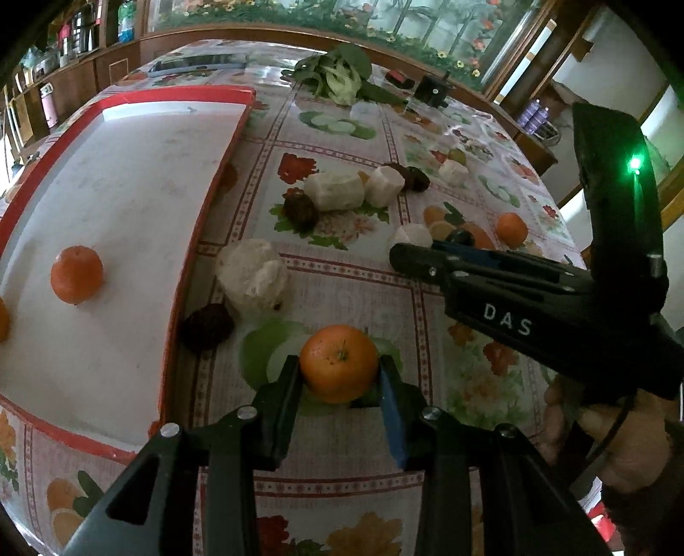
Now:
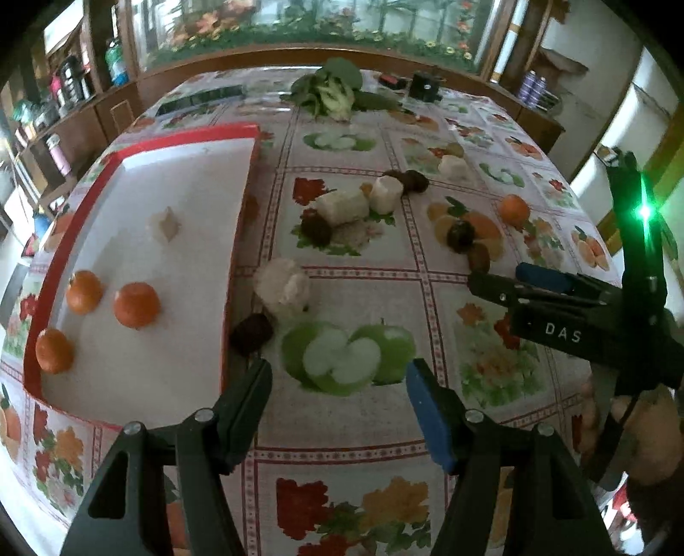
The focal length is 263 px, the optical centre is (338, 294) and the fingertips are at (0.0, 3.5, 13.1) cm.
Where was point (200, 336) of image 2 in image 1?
[144, 322]
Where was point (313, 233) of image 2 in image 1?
[296, 215]
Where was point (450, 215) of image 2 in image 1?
[447, 222]
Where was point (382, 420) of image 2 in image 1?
[356, 448]
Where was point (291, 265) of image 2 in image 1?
[267, 248]
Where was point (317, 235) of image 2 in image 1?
[300, 219]
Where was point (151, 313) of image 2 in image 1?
[92, 286]
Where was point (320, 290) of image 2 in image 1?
[296, 285]
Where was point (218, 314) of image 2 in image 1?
[168, 296]
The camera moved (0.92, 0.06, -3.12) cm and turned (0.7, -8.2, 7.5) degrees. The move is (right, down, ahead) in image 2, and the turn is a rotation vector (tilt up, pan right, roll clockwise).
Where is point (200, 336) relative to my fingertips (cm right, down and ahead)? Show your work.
In image 1: (144, 322)
Lens distortion: too large to triangulate
Depth by eye ≈ 15.0 cm
Right of the camera ≈ -8.8 cm
Down from the camera ≈ 2.7 cm
Offset = (right, down, depth) - fingertips = (-8.8, 2.7, 15.0) - (0.0, 3.5, 13.1) = (-8.8, -0.8, 1.9) cm
Would the fingertips close on that exact spot? no
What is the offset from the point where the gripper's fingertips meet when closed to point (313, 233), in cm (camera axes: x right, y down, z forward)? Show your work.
In image 1: (296, 215)
Lens distortion: too large to triangulate
Depth by eye ≈ 18.8 cm
Right of the camera = (x - centre x) × depth / focal length = (313 - 338) × 18.8 / 263 = -1.8 cm
Down from the camera = (y - centre y) × depth / focal length = (233 - 294) × 18.8 / 263 = -4.4 cm
Offset = (right, down, depth) - fingertips = (-1.8, -4.4, 18.8) - (0.0, 3.5, 13.1) = (-1.8, -7.9, 5.7) cm
Would the fingertips close on that exact spot? no
